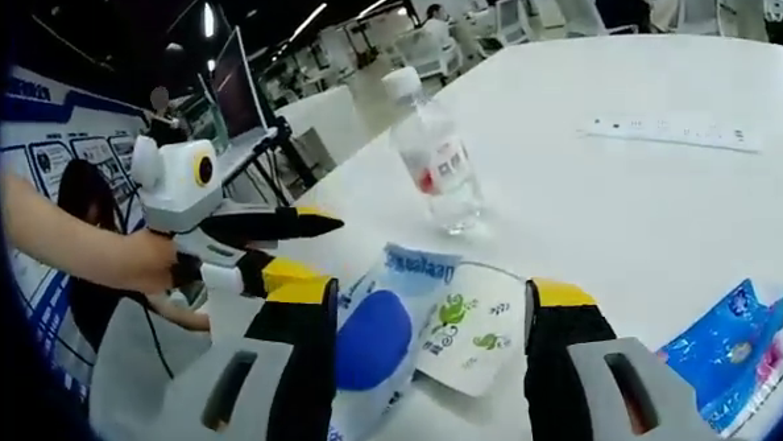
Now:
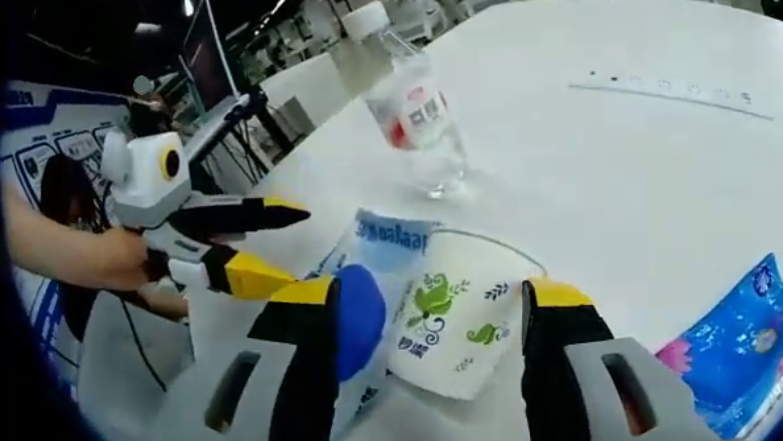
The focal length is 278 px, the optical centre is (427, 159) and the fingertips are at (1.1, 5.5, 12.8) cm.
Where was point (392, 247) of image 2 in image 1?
[418, 276]
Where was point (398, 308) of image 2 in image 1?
[423, 326]
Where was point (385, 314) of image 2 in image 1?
[411, 332]
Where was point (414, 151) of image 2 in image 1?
[439, 195]
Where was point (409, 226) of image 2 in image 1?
[434, 258]
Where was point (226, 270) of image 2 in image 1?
[262, 274]
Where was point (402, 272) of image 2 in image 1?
[427, 297]
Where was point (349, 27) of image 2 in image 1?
[387, 86]
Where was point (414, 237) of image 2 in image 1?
[438, 267]
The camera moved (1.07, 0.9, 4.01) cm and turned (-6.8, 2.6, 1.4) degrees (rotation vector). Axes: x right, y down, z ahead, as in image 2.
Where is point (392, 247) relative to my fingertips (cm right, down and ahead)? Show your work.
Same point in image 1: (418, 276)
Lens distortion: too large to triangulate
Estimated depth ≈ 21.7 cm
Right of the camera ≈ -2.9 cm
Down from the camera ≈ 7.2 cm
From the fingertips = (right, down, depth) − fingertips = (-2.9, 7.2, 21.7) − (1.1, 5.5, 12.8) = (-4.0, 1.7, 8.9) cm
Between the fingers? no
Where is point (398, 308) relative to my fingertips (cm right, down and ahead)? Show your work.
Same point in image 1: (423, 326)
Lens distortion: too large to triangulate
Estimated depth ≈ 17.1 cm
Right of the camera ≈ -2.0 cm
Down from the camera ≈ 10.2 cm
From the fingertips = (right, down, depth) − fingertips = (-2.0, 10.2, 17.1) − (1.1, 5.5, 12.8) = (-3.1, 4.7, 4.3) cm
Between the fingers? no
